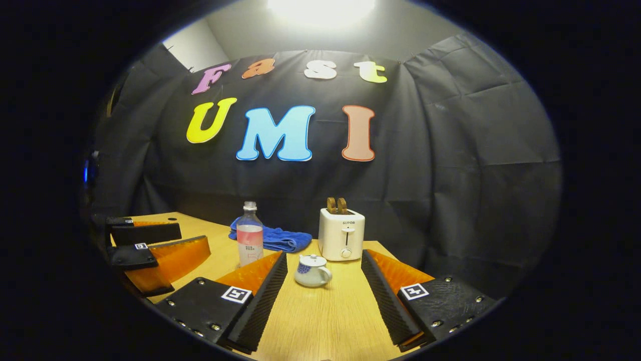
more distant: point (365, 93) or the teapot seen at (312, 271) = point (365, 93)
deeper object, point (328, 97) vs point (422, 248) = point (328, 97)
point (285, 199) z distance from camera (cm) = 65.4
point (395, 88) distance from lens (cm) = 74.6
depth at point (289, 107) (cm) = 68.3
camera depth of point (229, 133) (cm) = 64.4
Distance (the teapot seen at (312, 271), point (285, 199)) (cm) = 41.4
